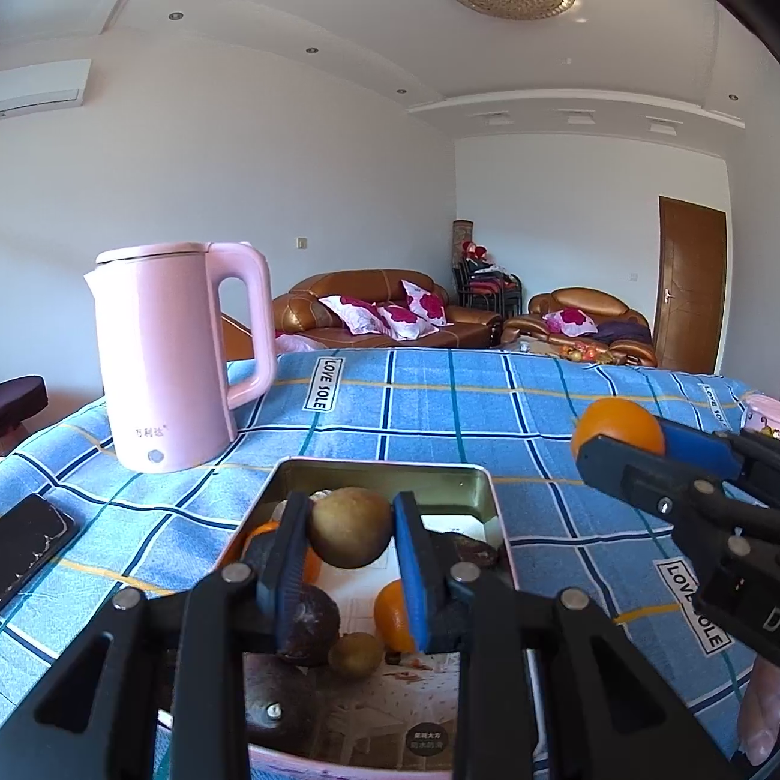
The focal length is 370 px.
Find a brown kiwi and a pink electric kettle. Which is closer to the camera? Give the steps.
Brown kiwi: at (351, 527), depth ~ 10.4 cm
Pink electric kettle: at (176, 354), depth ~ 30.5 cm
Compare the depths: 10.4 < 30.5
Answer: brown kiwi
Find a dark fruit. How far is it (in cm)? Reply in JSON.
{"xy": [311, 621], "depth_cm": 12.9}
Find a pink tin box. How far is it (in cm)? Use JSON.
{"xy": [385, 471], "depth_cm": 25.7}
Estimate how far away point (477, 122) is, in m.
3.10
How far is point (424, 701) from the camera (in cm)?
13.1
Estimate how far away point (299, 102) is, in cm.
216.0
